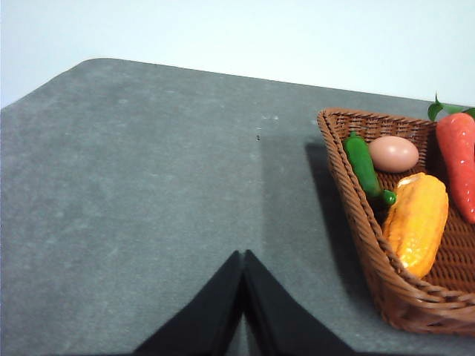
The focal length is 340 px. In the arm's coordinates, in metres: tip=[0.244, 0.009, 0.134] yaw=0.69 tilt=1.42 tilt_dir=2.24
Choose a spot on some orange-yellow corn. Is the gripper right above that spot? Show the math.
Orange-yellow corn: at (417, 223)
Spot straight below the gripper: below the picture
Error right in the picture ≈ 0.144 m
Error up in the picture ≈ 0.123 m
Picture right, in the arm's axes = (cos(yaw), sin(yaw)) = (cos(0.69), sin(0.69)) = (0.771, 0.637)
Picture up, in the arm's axes = (-sin(yaw), cos(yaw)) = (-0.637, 0.771)
Move = error right × picture right + error up × picture up = 0.144 × (0.771, 0.637) + 0.123 × (-0.637, 0.771) = (0.033, 0.187) m
Target = tip + move = (0.244, 0.009) + (0.033, 0.187) = (0.277, 0.196) m
Distance to move = √(0.033² + 0.187²) = 0.190 m
Lined up (within 0.02 m)? 0.190 ≥ 0.02, so no
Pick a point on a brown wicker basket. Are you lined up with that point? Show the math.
Brown wicker basket: at (356, 215)
Spot straight below the gripper: below the picture
Error right in the picture ≈ 0.093 m
Error up in the picture ≈ 0.119 m
Picture right, in the arm's axes = (cos(yaw), sin(yaw)) = (cos(0.69), sin(0.69)) = (0.771, 0.637)
Picture up, in the arm's axes = (-sin(yaw), cos(yaw)) = (-0.637, 0.771)
Move = error right × picture right + error up × picture up = 0.093 × (0.771, 0.637) + 0.119 × (-0.637, 0.771) = (-0.004, 0.151) m
Target = tip + move = (0.244, 0.009) + (-0.004, 0.151) = (0.240, 0.160) m
Distance to move = √((-0.004)² + 0.151²) = 0.151 m
Lined up (within 0.02 m)? 0.151 ≥ 0.02, so no
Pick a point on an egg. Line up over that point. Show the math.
Egg: at (393, 153)
Spot straight below the gripper: below the picture
Error right in the picture ≈ 0.190 m
Error up in the picture ≈ 0.279 m
Picture right, in the arm's axes = (cos(yaw), sin(yaw)) = (cos(0.69), sin(0.69)) = (0.771, 0.637)
Picture up, in the arm's axes = (-sin(yaw), cos(yaw)) = (-0.637, 0.771)
Move = error right × picture right + error up × picture up = 0.190 × (0.771, 0.637) + 0.279 × (-0.637, 0.771) = (-0.031, 0.336) m
Target = tip + move = (0.244, 0.009) + (-0.031, 0.336) = (0.213, 0.345) m
Distance to move = √((-0.031)² + 0.336²) = 0.337 m
Lined up before the move (within 0.02 m)? 0.337 ≥ 0.02, so no
